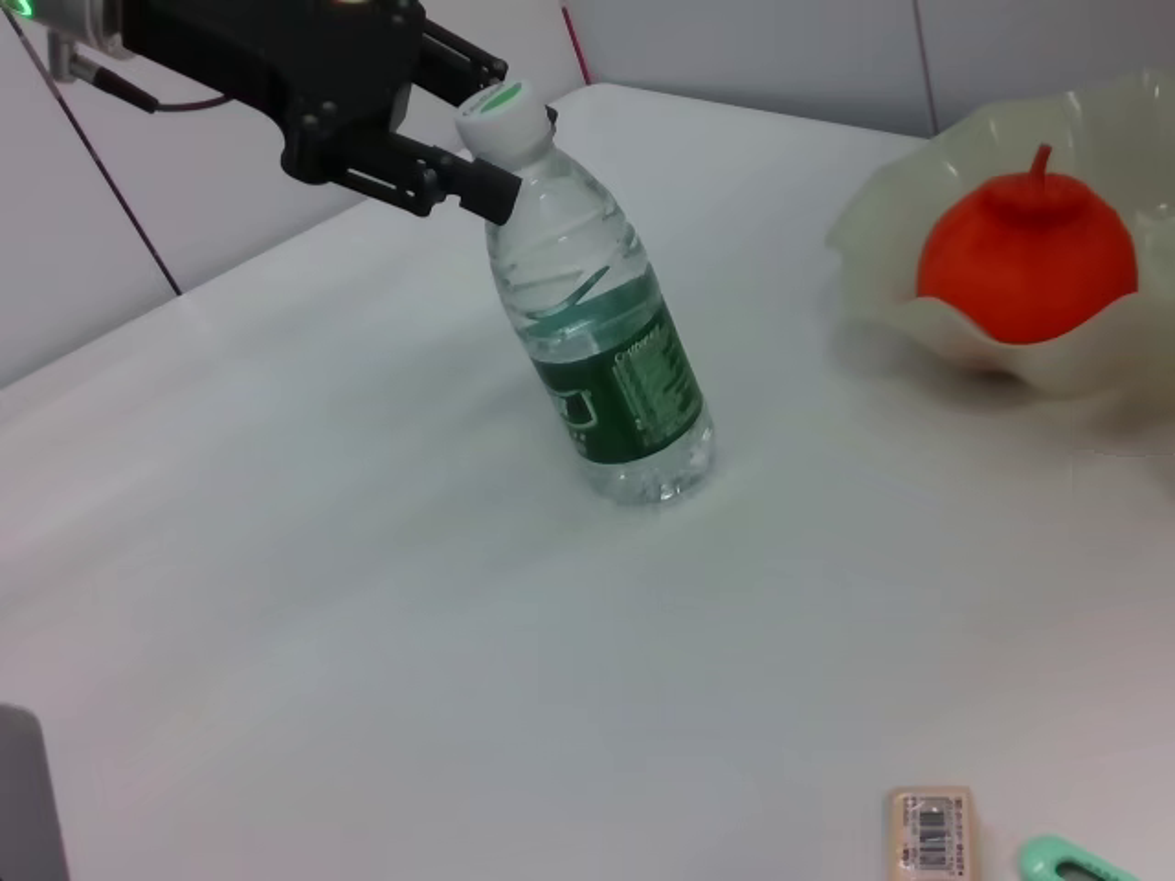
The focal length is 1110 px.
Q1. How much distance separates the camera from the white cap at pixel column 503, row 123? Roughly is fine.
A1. 394 mm

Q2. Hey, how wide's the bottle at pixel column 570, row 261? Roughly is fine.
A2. 59 mm

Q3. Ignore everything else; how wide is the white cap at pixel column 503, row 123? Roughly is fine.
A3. 31 mm

